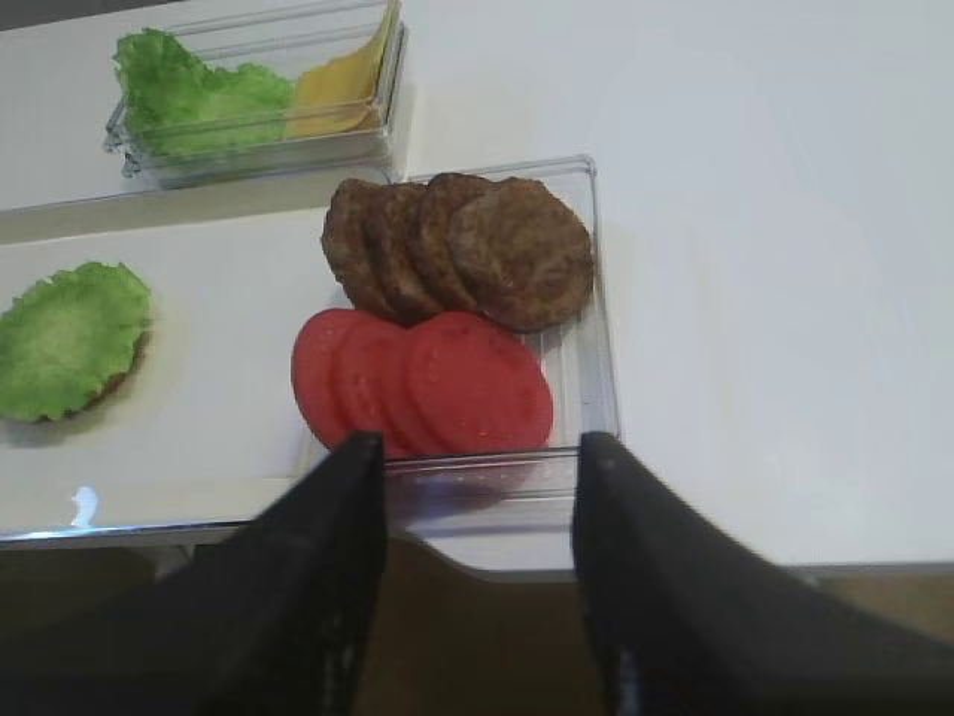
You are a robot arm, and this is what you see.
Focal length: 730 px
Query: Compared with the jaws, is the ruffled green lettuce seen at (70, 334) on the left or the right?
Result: left
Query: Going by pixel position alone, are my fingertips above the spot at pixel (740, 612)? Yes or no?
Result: yes
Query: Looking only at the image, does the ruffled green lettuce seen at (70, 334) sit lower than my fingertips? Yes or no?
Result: no
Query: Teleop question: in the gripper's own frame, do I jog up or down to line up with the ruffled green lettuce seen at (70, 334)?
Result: down
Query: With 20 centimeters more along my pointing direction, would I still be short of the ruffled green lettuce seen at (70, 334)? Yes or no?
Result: yes
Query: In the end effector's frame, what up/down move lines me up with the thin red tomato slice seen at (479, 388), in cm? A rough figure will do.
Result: 9 centimeters down
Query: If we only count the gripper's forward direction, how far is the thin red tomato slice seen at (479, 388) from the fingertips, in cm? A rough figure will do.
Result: 22 centimeters
